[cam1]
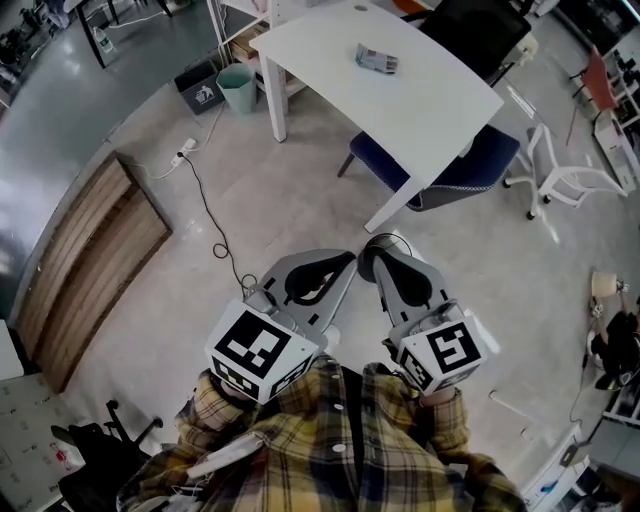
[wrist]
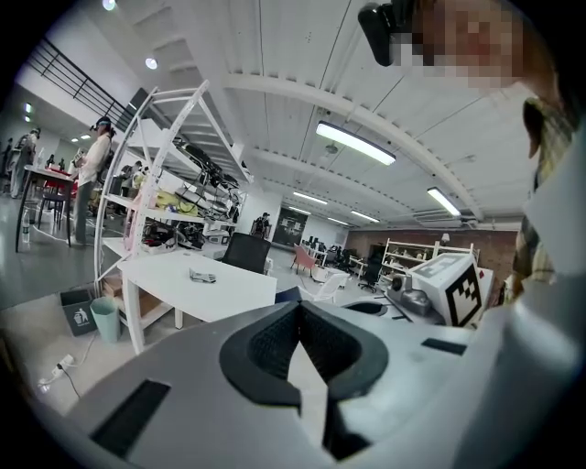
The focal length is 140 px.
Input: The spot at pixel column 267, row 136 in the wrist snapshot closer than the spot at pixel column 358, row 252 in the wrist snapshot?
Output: Yep.
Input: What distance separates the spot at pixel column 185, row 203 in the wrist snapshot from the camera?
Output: 1.09 meters.
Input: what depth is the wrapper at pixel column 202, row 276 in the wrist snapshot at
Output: 0.67 meters.
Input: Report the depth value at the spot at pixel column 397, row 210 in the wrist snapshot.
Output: 3.50 meters.
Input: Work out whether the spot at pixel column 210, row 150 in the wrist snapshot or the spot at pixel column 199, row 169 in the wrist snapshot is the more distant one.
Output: The spot at pixel column 210, row 150 in the wrist snapshot.
